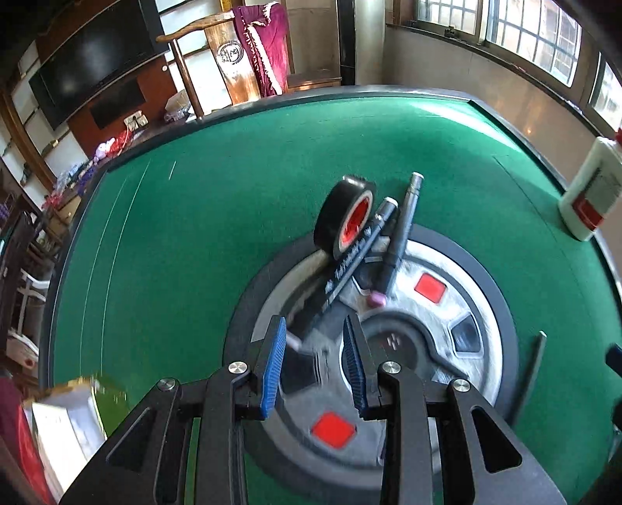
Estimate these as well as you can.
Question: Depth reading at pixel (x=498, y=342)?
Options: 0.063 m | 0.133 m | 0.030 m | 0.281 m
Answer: 0.133 m

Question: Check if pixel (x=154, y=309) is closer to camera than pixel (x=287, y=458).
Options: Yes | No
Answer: No

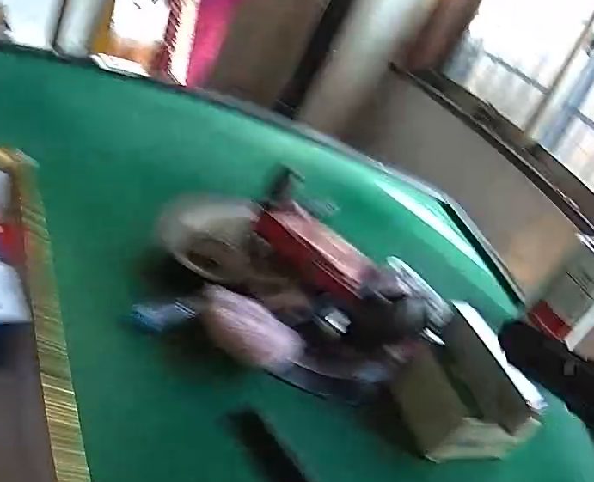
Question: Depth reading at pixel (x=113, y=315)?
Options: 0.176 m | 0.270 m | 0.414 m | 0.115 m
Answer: 0.270 m

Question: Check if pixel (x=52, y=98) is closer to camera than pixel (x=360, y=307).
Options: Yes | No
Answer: No

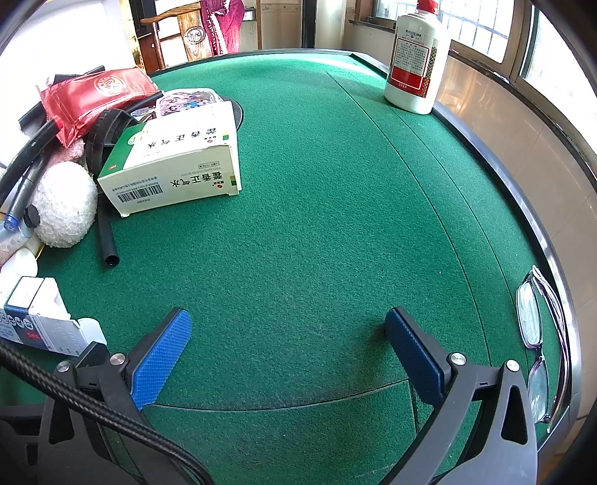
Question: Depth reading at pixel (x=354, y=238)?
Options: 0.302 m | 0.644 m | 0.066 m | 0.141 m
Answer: 0.141 m

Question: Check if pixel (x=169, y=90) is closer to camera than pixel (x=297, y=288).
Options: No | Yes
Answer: No

